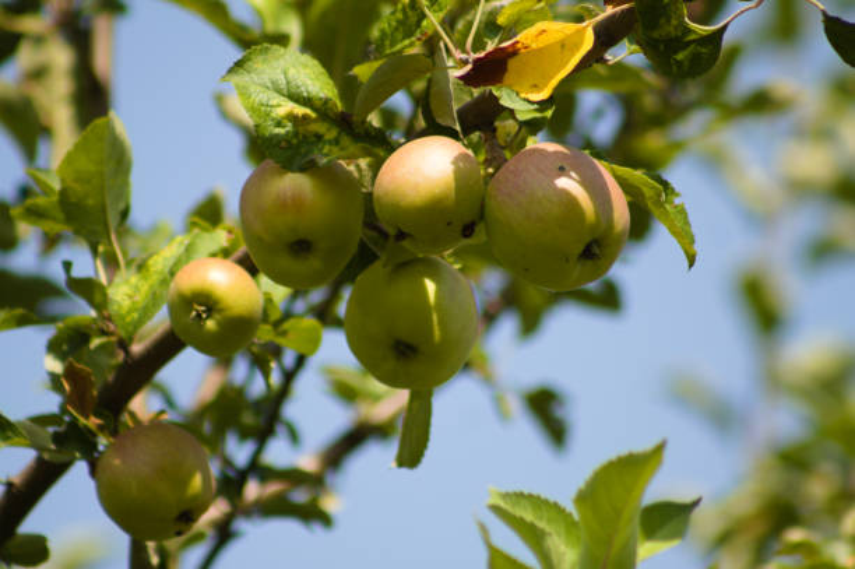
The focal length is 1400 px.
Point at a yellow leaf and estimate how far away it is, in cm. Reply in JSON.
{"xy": [532, 59], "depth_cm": 59.8}
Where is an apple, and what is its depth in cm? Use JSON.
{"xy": [555, 217], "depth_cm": 58.4}
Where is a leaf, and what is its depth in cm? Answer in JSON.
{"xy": [298, 109], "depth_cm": 60.9}
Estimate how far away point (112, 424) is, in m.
0.70
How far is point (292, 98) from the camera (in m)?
0.61
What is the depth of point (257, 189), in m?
0.63
